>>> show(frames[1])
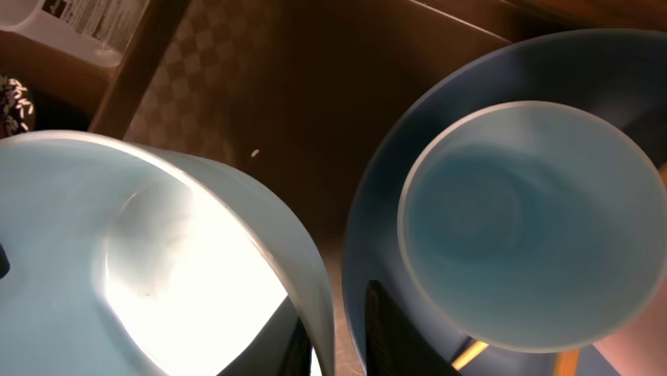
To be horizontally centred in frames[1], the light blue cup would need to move left.
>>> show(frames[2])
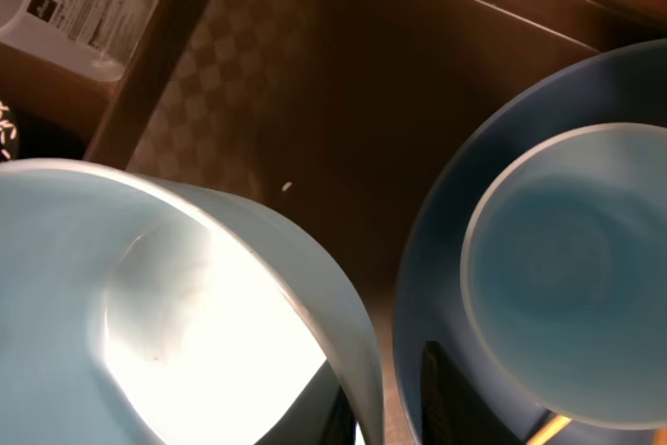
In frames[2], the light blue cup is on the right.
